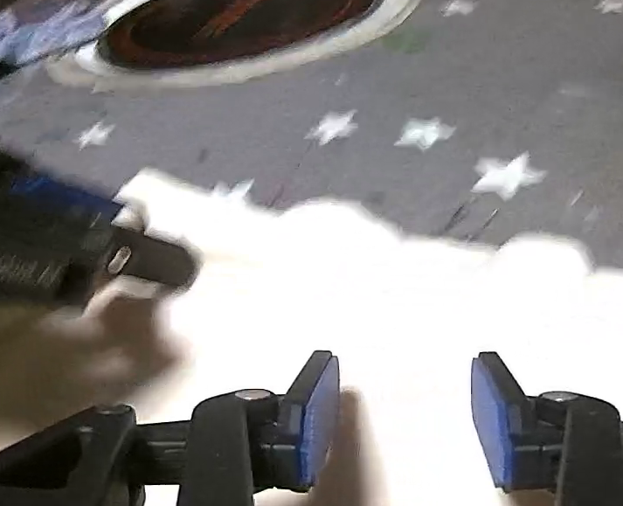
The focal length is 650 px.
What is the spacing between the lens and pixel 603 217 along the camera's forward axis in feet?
0.808

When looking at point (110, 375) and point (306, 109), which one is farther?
point (306, 109)

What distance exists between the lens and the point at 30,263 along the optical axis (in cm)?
14.4

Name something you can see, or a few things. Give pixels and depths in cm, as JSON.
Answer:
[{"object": "bright cream garment", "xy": [490, 321], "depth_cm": 18.9}]

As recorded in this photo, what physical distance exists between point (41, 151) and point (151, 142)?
0.075 m

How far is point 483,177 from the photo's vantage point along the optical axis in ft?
0.912

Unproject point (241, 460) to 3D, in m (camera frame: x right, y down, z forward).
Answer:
(-0.009, 0.026, 0.078)

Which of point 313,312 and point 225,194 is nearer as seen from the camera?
point 313,312

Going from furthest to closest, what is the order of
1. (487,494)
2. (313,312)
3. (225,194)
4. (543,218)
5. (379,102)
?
(379,102) → (225,194) → (543,218) → (313,312) → (487,494)

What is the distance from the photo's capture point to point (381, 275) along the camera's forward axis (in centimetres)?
21.2

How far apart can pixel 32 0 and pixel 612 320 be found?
71.0 centimetres

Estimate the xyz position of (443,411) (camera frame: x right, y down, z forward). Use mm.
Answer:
(34, 43, 168)

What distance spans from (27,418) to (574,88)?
308 millimetres

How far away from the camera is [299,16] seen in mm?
471

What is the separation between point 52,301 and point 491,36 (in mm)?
336

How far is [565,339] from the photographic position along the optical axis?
17.8 cm

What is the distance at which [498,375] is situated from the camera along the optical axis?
113 millimetres

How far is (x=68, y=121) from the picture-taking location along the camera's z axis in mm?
388
